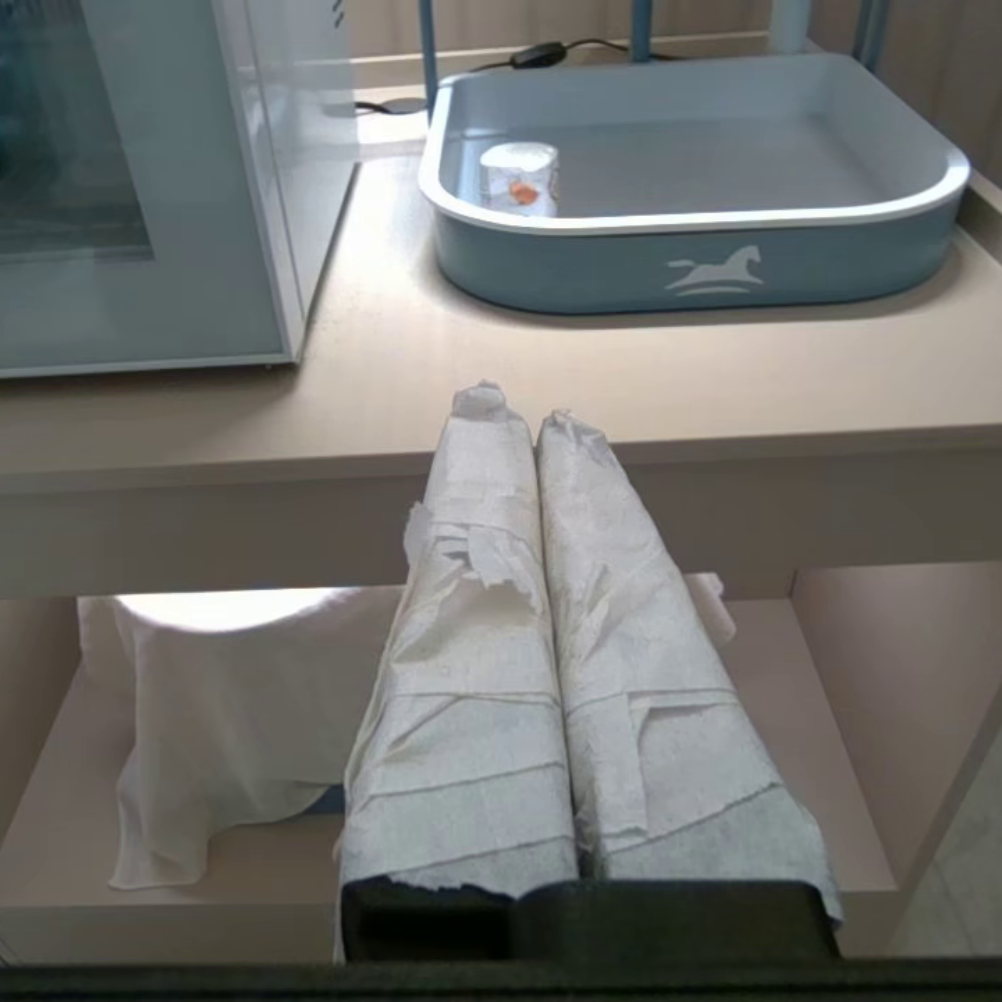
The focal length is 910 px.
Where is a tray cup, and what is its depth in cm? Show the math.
Location: (519, 177)
Endpoints: (483, 179), (555, 179)
Span in the image = 555 - 483 = 72 px
Real span ≈ 4.6 cm
Distance from the camera = focal length × real span / span in the image = 910 × 4.6 / 72 = 58.1 cm
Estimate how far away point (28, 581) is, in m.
0.53
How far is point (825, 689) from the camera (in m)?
0.92
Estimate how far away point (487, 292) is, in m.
0.57
